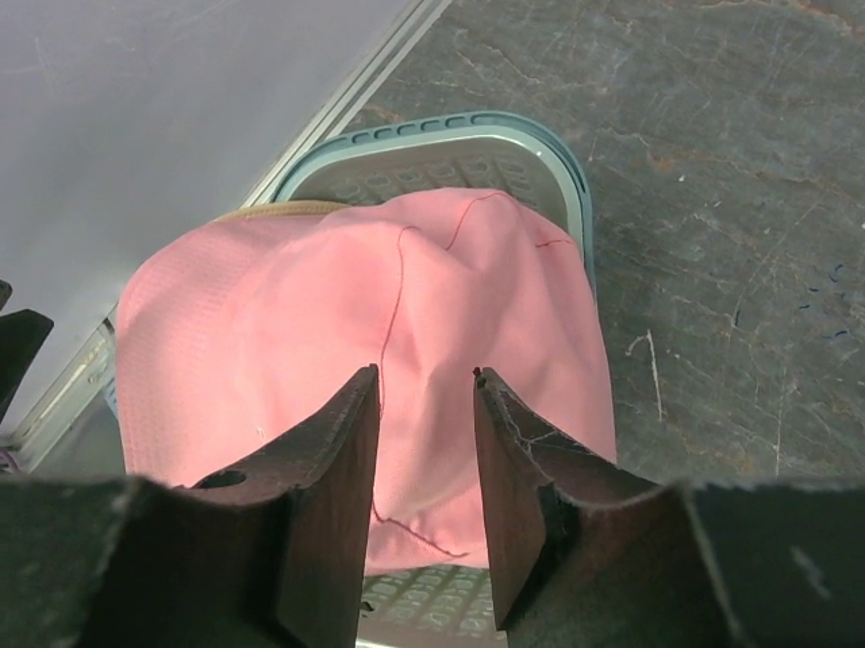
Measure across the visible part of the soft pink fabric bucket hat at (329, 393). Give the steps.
Actual size ≈ 22.4 cm
Edge pixels: (119, 418), (606, 361)
Size in the image = √((606 − 119)² + (418 − 361)²) = 490 px
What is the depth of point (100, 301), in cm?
59.2
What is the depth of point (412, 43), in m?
0.513
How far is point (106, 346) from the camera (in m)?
0.609
